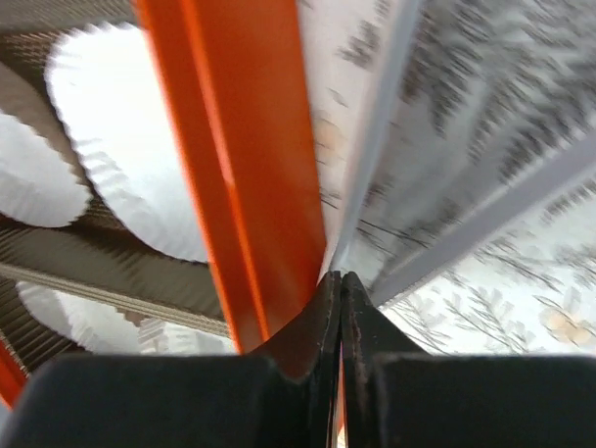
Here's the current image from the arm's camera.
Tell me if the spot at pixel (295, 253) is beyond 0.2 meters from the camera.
No
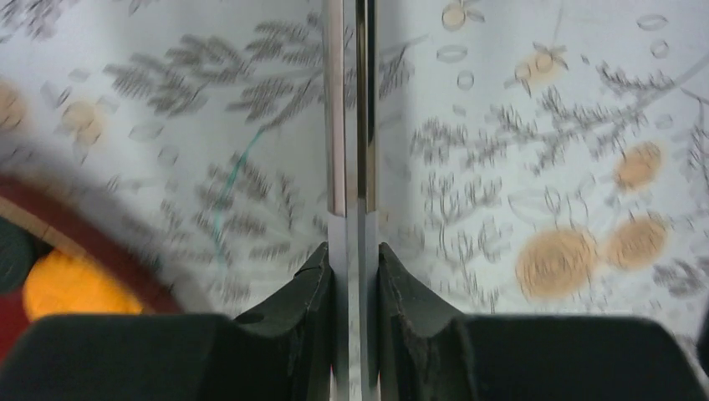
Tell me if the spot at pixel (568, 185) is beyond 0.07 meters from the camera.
Yes
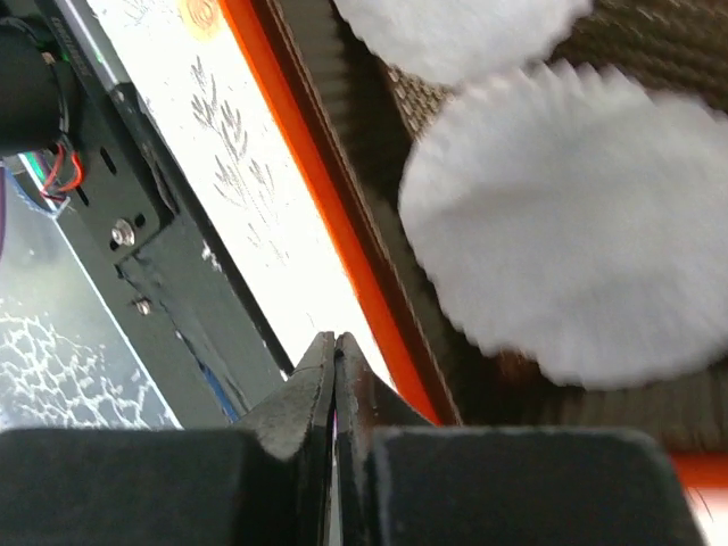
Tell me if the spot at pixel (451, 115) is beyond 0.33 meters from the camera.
No
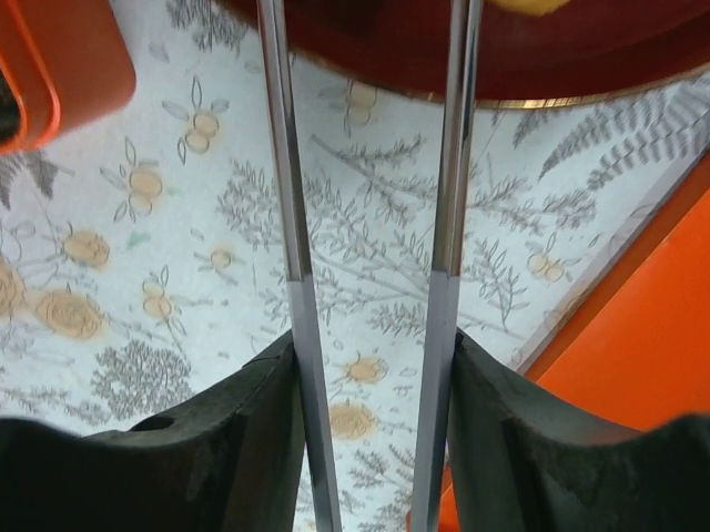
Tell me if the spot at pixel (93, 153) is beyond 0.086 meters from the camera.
Yes
